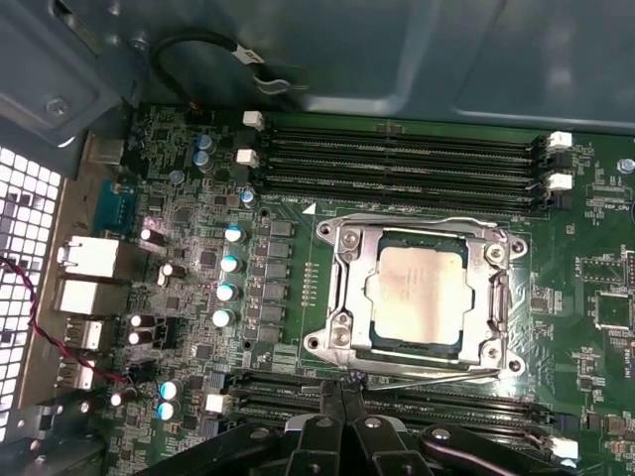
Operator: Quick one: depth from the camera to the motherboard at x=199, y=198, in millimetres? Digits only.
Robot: 209
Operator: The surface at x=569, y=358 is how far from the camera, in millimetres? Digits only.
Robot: 184
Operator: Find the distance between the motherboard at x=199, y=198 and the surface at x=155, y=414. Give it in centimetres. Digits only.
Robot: 11.1
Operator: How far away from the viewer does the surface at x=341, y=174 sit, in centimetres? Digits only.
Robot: 20.4
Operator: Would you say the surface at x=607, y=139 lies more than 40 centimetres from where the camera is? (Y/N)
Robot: N.
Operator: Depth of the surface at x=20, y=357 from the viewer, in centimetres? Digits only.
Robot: 16.1
